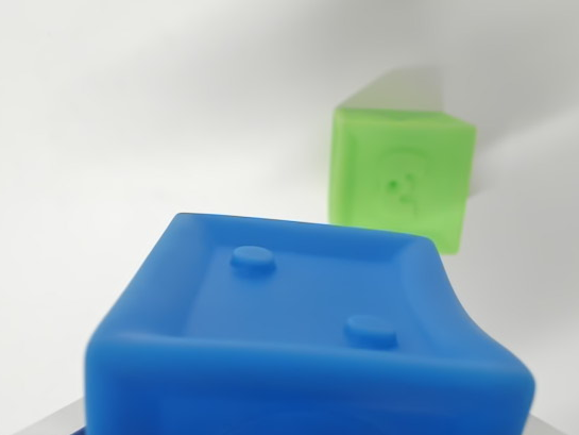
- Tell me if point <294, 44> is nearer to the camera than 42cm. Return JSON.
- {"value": true}
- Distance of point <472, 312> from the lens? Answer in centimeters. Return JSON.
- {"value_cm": 29.0}
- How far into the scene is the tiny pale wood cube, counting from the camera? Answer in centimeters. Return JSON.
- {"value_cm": null}
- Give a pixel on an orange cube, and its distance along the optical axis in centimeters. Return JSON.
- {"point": null, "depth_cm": null}
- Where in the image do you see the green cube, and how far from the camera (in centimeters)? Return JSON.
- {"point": [404, 179], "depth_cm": 21.9}
